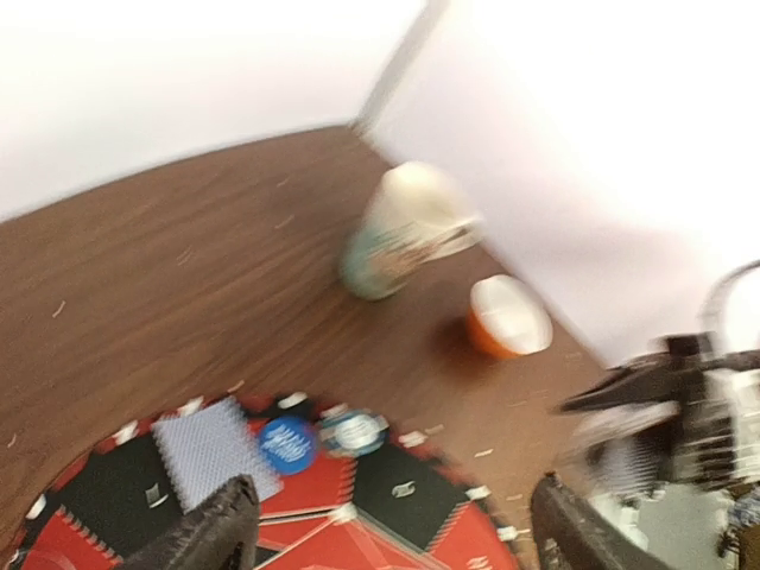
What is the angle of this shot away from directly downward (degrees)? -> 49
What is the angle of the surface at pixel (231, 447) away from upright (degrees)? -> 89
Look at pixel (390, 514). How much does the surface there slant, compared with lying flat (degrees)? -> 1
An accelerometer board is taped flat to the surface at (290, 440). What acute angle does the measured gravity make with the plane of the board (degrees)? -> 89
